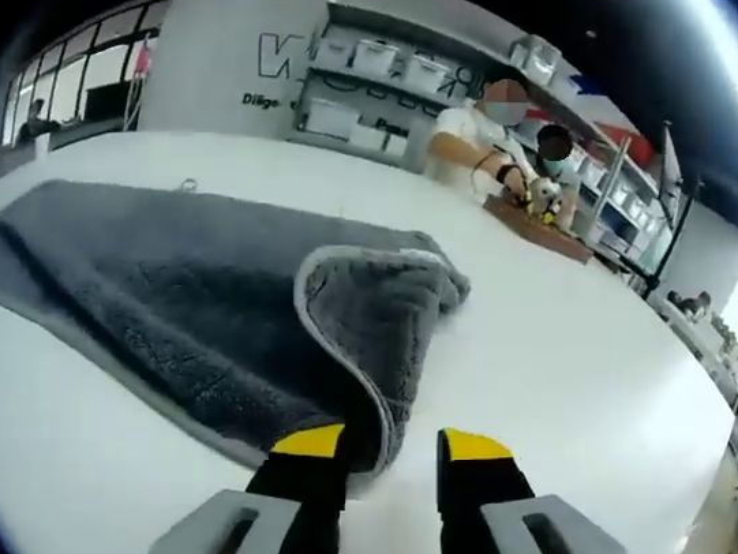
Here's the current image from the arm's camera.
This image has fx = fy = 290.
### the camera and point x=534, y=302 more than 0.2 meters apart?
yes

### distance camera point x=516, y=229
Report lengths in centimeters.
approx. 71.5 centimeters

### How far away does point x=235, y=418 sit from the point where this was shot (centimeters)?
approx. 11.1 centimeters

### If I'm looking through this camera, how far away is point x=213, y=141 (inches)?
approx. 28.9 inches

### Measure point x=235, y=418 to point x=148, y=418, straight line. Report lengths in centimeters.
approx. 4.8 centimeters

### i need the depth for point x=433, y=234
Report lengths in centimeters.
approx. 44.0 centimeters

